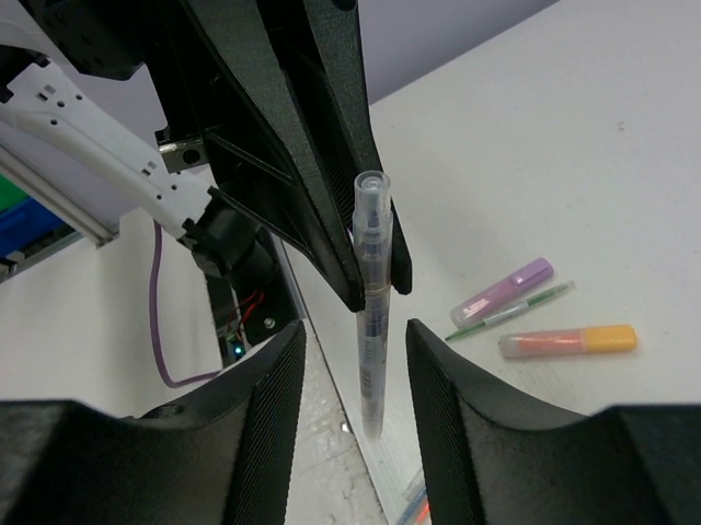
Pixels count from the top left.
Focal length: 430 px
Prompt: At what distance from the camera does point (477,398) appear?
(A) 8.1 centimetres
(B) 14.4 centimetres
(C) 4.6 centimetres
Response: (A)

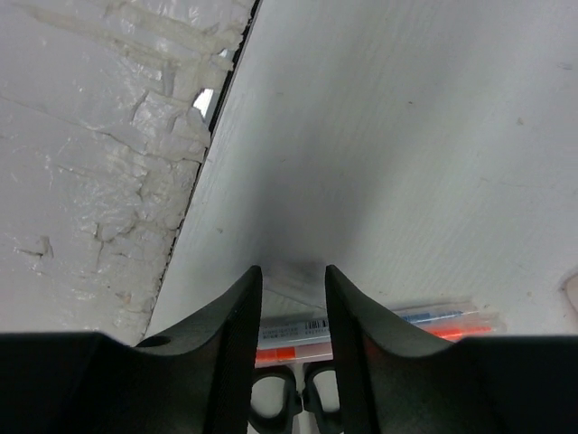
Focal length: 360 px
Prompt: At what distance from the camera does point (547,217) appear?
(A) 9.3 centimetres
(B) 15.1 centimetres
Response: (B)

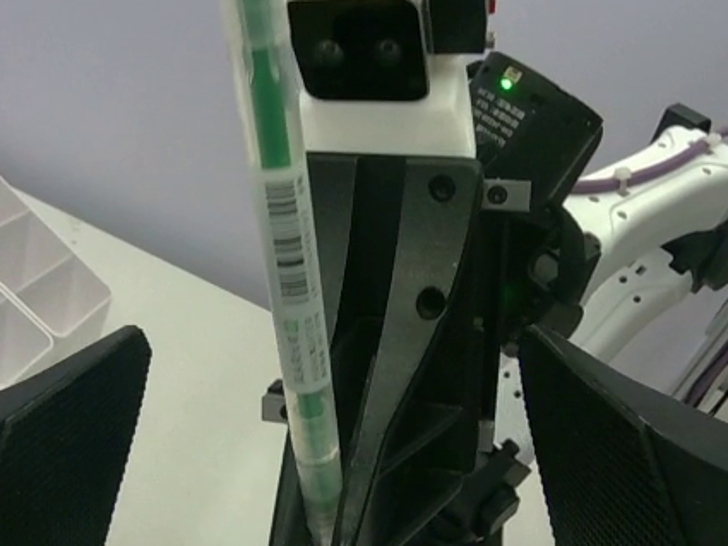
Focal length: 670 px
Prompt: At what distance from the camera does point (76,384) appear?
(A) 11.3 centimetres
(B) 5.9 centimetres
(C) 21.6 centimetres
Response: (A)

